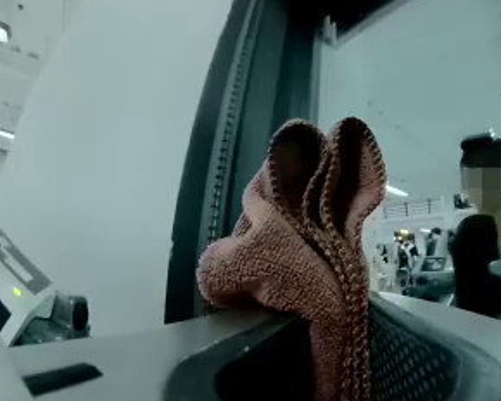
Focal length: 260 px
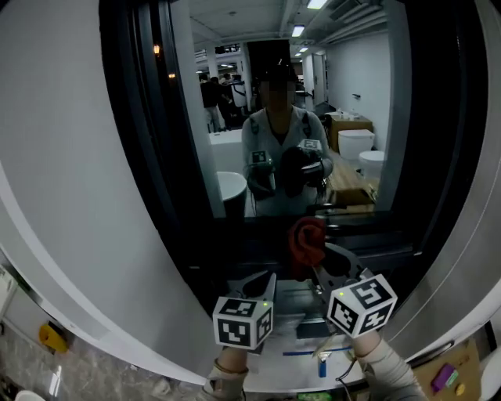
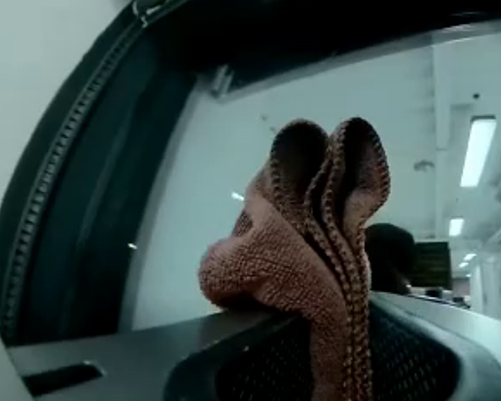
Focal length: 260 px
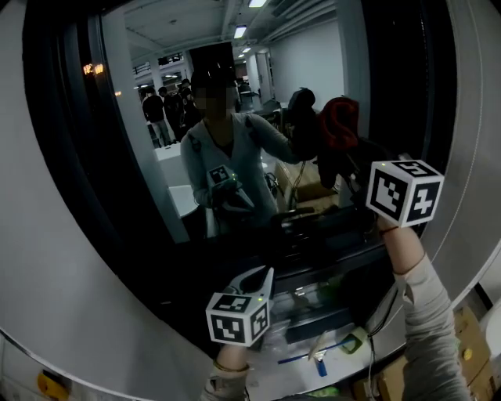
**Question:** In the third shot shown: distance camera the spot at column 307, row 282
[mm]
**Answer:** 85 millimeters.

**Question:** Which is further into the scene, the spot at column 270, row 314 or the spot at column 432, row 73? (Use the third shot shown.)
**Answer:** The spot at column 432, row 73.

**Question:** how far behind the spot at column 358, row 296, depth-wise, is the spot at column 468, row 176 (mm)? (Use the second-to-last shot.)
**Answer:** 1837 millimeters.

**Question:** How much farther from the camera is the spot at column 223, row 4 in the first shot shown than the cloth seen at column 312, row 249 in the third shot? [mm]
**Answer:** 395 millimeters.

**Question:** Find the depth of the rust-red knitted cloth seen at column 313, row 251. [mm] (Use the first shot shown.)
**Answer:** 94 millimeters.

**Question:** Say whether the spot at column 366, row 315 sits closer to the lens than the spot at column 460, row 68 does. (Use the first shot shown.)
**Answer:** Yes.

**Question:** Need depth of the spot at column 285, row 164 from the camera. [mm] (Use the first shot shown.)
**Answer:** 104 millimeters.

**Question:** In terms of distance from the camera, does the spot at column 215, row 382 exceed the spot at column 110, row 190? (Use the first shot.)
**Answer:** No.

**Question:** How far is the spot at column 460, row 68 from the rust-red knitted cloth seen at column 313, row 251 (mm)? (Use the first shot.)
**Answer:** 2560 millimeters.

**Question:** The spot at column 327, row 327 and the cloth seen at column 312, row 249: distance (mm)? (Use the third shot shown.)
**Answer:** 28 millimeters.

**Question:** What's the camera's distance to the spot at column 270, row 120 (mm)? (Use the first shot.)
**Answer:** 468 millimeters.

